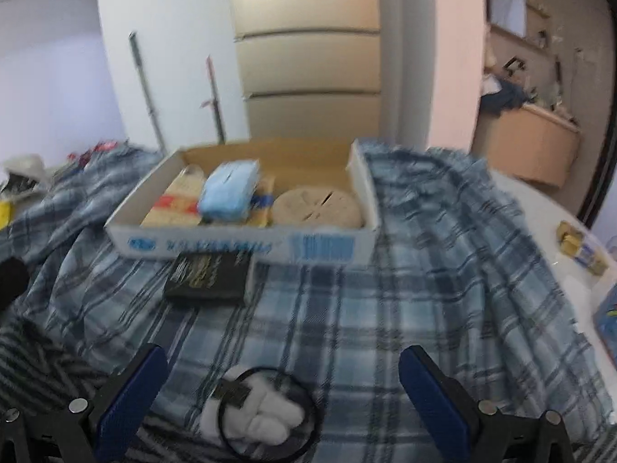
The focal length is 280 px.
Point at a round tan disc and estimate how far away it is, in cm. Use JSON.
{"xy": [308, 205], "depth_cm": 24.3}
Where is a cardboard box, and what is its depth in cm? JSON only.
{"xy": [295, 162], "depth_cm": 34.8}
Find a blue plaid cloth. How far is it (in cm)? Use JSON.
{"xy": [459, 281], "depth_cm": 19.8}
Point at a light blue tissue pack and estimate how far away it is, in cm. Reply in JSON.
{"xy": [229, 188], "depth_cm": 23.5}
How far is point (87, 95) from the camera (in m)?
2.142
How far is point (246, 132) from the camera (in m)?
1.508
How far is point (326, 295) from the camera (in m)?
0.206
